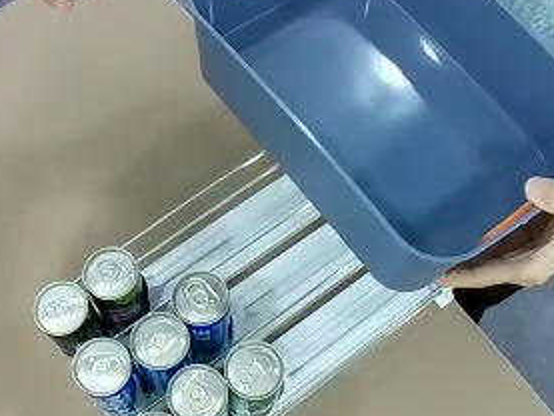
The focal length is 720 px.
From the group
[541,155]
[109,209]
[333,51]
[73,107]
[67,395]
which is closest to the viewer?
[541,155]

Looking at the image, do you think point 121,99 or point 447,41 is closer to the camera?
point 447,41

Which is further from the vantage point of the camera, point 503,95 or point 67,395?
point 67,395

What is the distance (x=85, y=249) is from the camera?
0.789m

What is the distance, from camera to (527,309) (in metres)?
1.777

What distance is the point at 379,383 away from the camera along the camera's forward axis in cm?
74.0

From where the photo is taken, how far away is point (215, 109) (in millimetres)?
878

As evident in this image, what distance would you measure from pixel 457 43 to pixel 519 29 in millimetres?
71

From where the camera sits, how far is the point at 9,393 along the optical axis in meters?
0.713

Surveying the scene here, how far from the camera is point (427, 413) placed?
729 mm

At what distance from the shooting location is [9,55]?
2.963ft

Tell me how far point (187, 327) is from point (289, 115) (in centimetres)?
23.8

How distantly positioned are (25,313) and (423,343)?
0.438 meters

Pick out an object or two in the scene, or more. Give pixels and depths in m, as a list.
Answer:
- blue bin (405, 113): 0.591 m

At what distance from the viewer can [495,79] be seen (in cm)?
56.7

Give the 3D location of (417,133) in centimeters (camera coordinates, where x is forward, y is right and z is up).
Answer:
(58.3, 11.5, 6.3)

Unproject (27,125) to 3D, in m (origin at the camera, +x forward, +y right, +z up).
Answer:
(0.857, -0.309, 0.107)

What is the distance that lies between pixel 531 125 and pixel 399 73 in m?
0.121
